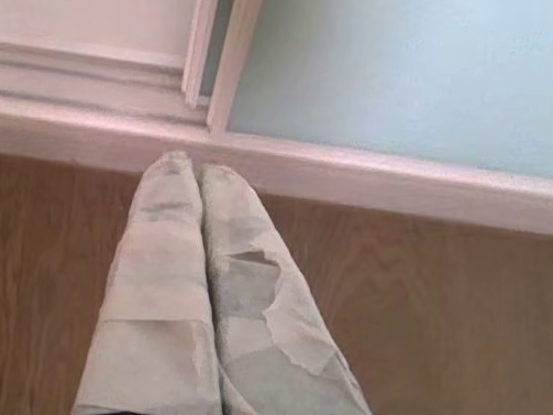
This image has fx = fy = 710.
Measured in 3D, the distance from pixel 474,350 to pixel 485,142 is 204 mm.
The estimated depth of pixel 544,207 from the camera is 786 mm.
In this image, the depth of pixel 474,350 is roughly 742 mm.
